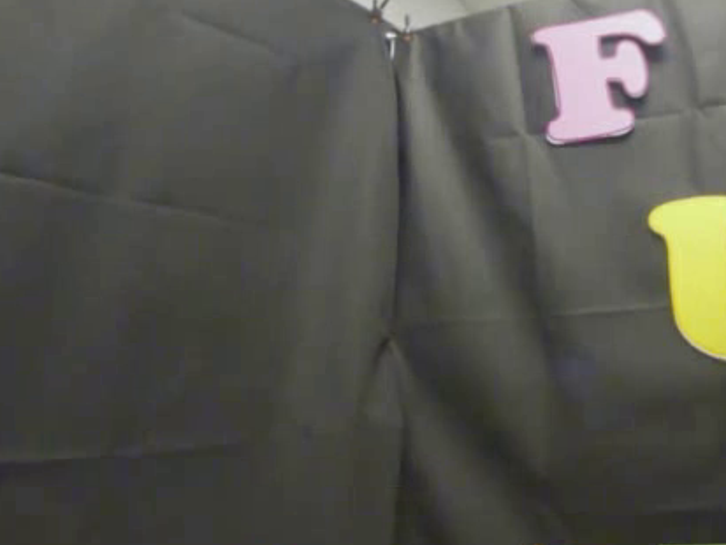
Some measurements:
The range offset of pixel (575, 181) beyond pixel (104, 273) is 33.9 cm.
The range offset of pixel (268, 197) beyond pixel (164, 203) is 17.5 cm.
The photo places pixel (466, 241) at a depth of 113.1 cm.
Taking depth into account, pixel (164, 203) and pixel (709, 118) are 99.5 cm apart.
